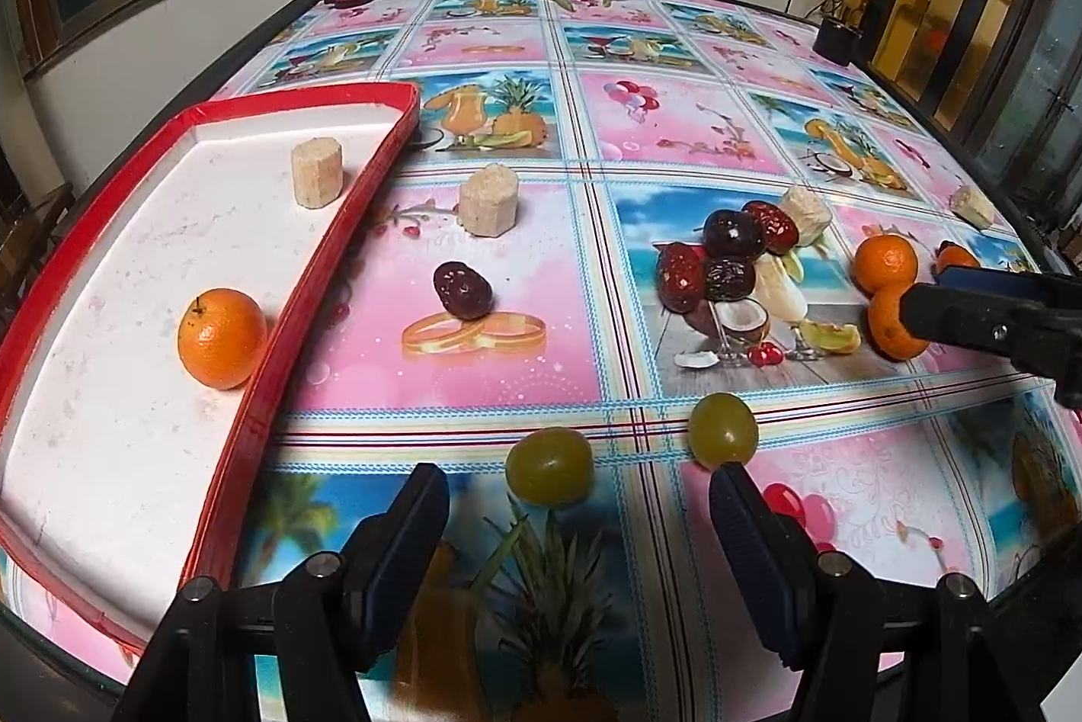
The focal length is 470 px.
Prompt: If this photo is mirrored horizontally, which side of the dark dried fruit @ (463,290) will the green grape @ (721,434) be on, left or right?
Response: left

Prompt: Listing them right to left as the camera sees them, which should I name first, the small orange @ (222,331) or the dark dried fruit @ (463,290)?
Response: the dark dried fruit

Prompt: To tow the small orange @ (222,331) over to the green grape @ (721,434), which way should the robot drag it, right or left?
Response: right

